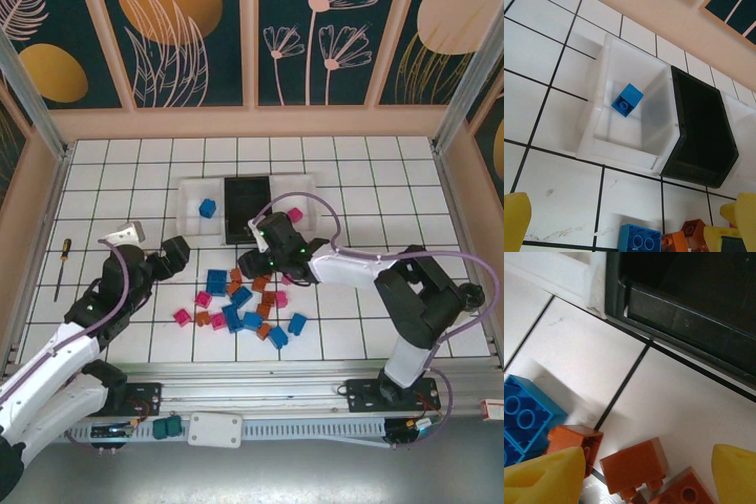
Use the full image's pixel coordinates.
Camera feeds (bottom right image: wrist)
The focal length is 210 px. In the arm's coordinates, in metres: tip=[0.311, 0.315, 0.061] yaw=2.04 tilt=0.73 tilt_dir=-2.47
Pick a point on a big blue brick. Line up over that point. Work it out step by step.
Big blue brick: at (511, 419)
Going straight down, the gripper lands at: (653, 452)
Offset right in the image ≈ -0.103 m
Offset up in the image ≈ 0.021 m
Image right, in the arm's axes = (cos(yaw), sin(yaw)) = (cos(2.04), sin(2.04)) = (-0.452, 0.892)
Image up, in the arm's axes = (-sin(yaw), cos(yaw)) = (-0.892, -0.452)
Move = offset right · image right + offset up · image up = -0.103 · (-0.452, 0.892) + 0.021 · (-0.892, -0.452) = (0.028, -0.101) m
Target = tip + move = (0.311, 0.315) + (0.028, -0.101) = (0.339, 0.214) m
Distance to move = √(0.028² + (-0.101)²) = 0.105 m
Lined up before the move (within 0.02 m)? 0.105 ≥ 0.02, so no
